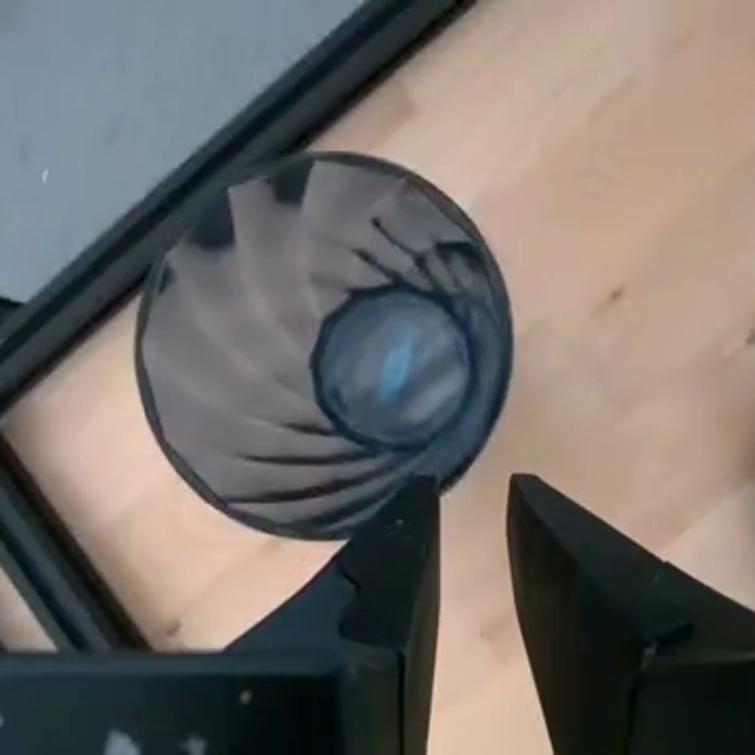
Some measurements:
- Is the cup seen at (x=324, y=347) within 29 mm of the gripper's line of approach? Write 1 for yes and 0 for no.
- 0
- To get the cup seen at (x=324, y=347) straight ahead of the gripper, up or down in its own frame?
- down
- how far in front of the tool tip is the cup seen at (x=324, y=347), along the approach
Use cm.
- approx. 16.2 cm
